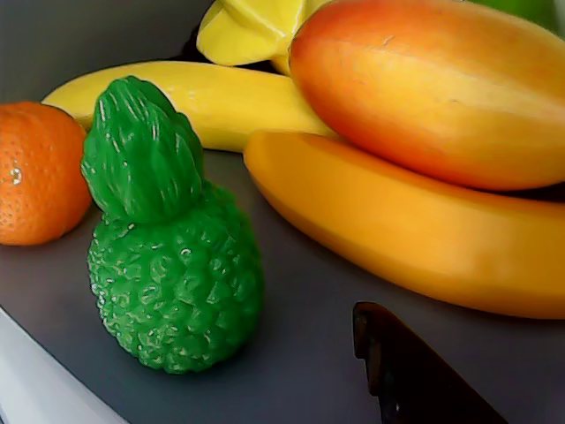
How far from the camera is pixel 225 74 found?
25.0 centimetres

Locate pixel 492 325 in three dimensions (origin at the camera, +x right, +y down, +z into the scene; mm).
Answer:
(52, 32, 155)

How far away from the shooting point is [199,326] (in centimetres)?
12.3

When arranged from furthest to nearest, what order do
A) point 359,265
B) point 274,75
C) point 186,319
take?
point 274,75
point 359,265
point 186,319

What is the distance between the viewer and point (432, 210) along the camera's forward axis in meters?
0.150

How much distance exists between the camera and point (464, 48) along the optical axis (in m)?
0.147

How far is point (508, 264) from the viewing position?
141 mm

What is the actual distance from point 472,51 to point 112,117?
0.091 metres

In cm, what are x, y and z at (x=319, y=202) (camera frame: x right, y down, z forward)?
(0.5, -0.2, 17.1)

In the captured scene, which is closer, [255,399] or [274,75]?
[255,399]

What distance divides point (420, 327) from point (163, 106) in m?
0.090

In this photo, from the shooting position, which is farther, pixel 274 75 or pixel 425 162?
pixel 274 75

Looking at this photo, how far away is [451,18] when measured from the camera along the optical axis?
152 mm

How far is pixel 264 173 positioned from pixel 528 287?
94 mm

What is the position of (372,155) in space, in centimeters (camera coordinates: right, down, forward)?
(2.1, -1.6, 17.5)

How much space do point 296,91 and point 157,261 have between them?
130mm

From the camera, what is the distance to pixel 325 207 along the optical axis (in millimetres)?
169

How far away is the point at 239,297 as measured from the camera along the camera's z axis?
0.128m

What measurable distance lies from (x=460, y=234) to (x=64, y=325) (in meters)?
0.112

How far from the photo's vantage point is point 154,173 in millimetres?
110

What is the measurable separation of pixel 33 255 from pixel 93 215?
0.089ft

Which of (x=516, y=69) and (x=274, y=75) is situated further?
(x=274, y=75)

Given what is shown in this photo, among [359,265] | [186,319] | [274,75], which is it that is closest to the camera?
[186,319]
